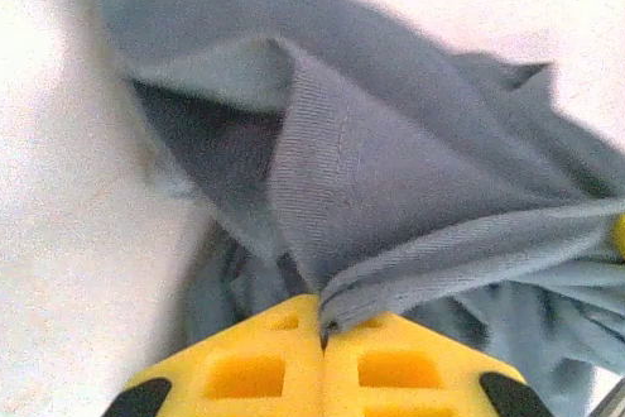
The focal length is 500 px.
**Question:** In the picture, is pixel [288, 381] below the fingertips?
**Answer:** yes

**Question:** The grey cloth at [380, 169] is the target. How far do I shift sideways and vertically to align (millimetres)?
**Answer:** 12 millimeters to the right; 17 millimeters up

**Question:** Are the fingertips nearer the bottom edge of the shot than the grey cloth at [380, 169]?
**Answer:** yes

